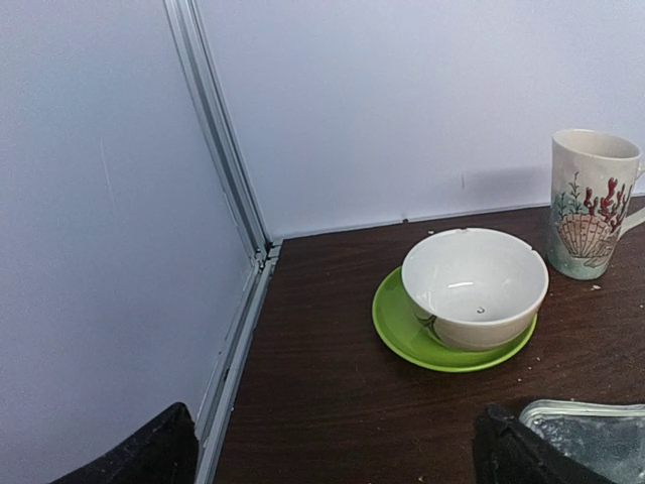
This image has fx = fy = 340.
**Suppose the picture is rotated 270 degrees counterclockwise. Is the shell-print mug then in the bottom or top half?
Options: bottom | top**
bottom

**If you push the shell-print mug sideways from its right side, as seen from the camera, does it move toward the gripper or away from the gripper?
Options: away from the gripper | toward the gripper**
toward the gripper

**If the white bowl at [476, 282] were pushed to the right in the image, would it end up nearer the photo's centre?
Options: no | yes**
no

